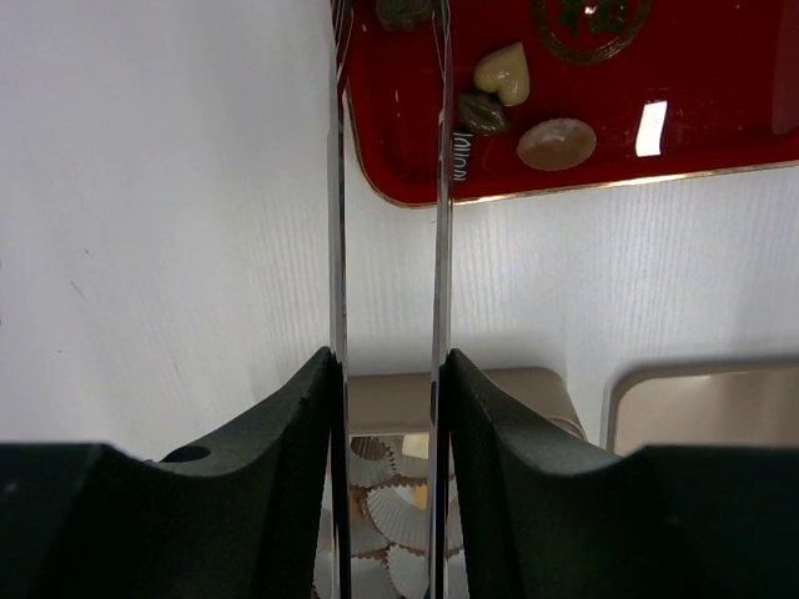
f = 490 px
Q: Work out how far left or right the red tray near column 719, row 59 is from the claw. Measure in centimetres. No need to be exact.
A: right: 16
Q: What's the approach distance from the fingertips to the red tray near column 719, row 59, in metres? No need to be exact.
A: 0.16
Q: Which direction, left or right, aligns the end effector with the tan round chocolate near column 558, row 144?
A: right
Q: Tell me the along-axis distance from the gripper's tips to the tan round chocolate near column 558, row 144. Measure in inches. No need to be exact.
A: 5
